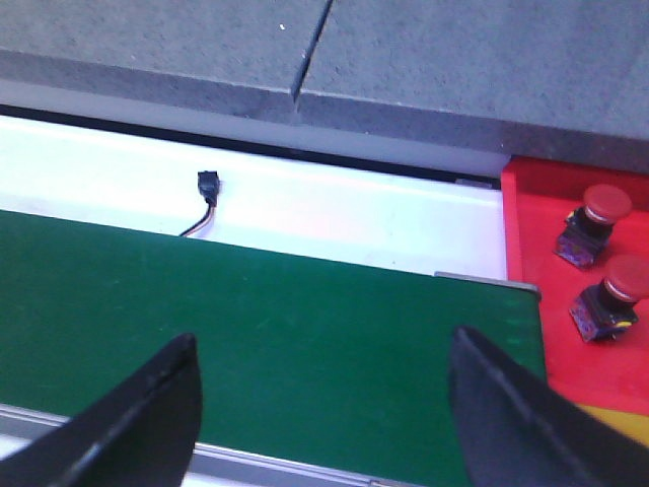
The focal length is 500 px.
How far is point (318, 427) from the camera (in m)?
0.306
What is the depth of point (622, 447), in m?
0.067
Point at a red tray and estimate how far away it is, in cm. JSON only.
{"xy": [604, 374], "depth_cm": 39.9}
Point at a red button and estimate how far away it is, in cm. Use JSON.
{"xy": [604, 200], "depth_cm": 41.6}
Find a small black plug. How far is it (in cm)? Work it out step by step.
Position in the image: (208, 178)
Edges: (208, 171), (208, 204)
Span in the image = 204 - 171 = 33 px
Physical span ~ 3.6 cm
Distance from the camera = focal length * physical span / span in the image = 500 * 3.6 / 33 = 54.5 cm
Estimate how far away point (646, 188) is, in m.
0.486
